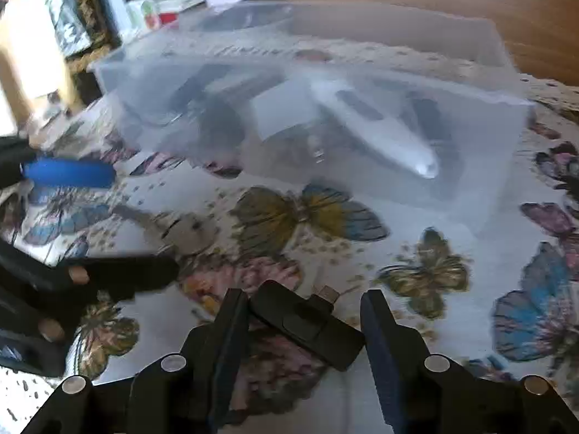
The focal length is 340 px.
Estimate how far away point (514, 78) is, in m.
0.119
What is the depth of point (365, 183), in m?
0.174
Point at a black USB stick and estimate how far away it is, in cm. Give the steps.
Location: (308, 331)
Endpoints: (293, 343), (323, 297)
Size in the image = √((323 - 293)² + (343 - 297)²) = 55 px
Physical size ≈ 2.0 cm
Distance from the camera = focal length · physical size / size in the image = 340 · 2.0 / 55 = 12.4 cm
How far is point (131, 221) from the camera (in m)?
0.177
